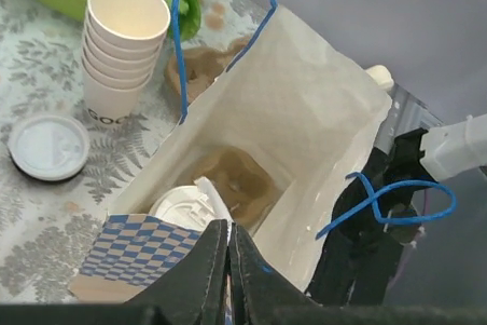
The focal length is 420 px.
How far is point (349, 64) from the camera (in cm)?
42.4
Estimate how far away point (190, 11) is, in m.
0.59
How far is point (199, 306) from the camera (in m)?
0.08
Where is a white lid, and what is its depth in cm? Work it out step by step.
Position in the image: (47, 144)
Edges: (9, 147), (88, 147)
Size in pixels = 88 - 9 = 79 px
True size: about 9.2 cm
Depth = focal length * true size / size in pixels = 420 * 9.2 / 79 = 48.9 cm
